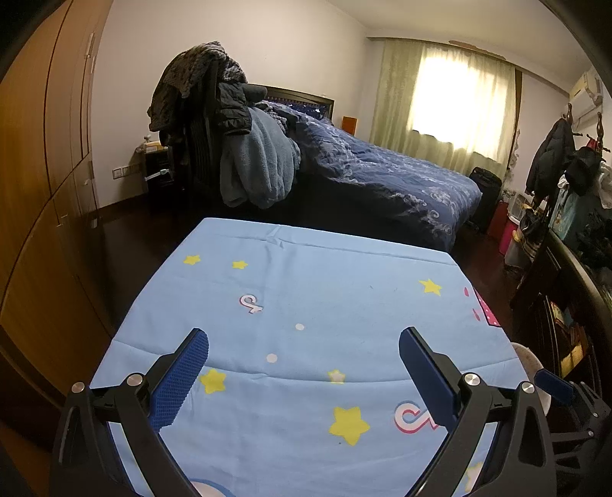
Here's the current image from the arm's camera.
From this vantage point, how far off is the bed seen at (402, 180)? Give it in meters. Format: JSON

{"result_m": 0.78}

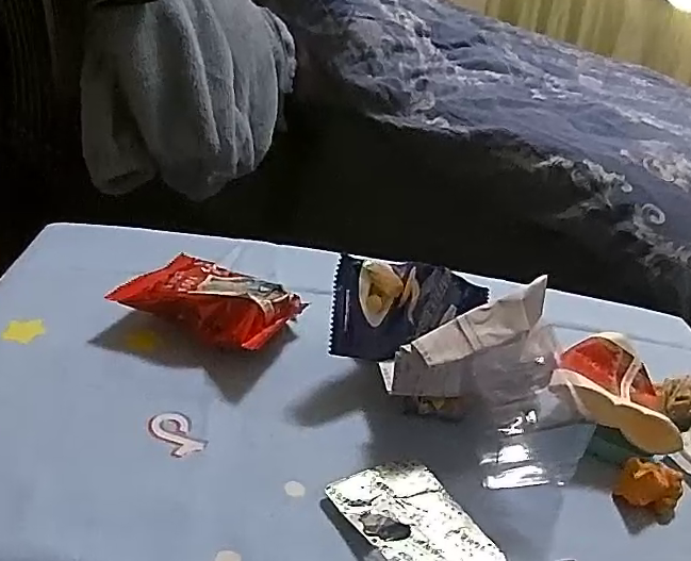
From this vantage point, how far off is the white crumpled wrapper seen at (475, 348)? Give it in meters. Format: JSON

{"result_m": 0.33}

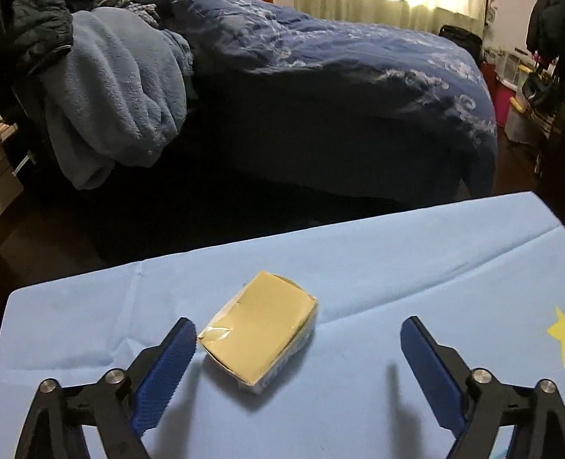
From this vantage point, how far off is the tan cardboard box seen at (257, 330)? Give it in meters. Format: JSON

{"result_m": 0.11}

